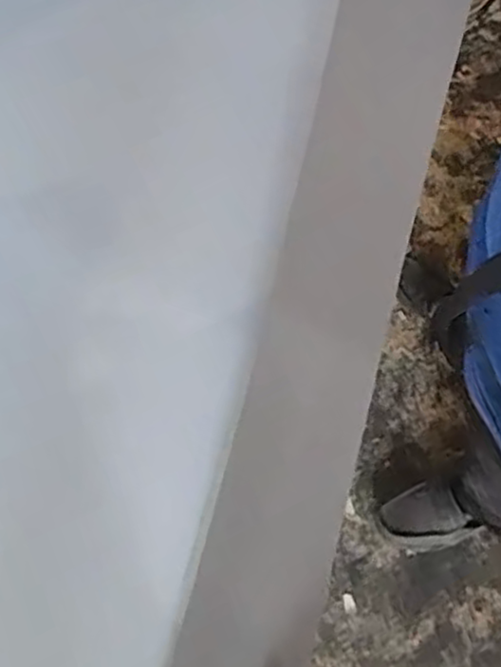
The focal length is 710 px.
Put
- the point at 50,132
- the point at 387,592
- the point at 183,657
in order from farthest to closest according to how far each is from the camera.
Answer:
the point at 387,592, the point at 50,132, the point at 183,657

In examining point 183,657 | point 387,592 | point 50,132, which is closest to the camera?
point 183,657

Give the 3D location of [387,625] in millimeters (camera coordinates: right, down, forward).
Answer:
(226, 456, 1211)

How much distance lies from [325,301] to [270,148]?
32.1cm

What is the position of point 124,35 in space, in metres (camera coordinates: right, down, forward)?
(-0.125, -0.298, 0.694)

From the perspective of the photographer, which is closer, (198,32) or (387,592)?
(198,32)

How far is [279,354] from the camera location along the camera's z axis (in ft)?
1.551

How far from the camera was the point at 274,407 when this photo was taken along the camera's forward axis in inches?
18.73

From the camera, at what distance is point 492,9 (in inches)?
15.50

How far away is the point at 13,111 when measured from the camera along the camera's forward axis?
2.198 ft

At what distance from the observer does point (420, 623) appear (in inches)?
47.50

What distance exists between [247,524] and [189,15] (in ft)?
1.644

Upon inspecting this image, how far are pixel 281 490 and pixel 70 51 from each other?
1.531ft

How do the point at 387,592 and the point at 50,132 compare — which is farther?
the point at 387,592

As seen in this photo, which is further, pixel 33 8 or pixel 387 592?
pixel 387 592

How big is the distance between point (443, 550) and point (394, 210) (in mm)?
924

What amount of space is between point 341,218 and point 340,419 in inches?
5.14

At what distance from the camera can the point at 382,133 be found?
448 millimetres

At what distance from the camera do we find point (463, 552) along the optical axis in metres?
1.231

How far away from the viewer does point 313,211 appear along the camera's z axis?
454 mm

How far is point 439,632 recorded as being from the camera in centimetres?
119.6

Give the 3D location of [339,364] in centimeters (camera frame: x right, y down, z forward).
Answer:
(6.0, 1.8, 47.4)

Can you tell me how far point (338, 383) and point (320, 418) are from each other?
0.025 m
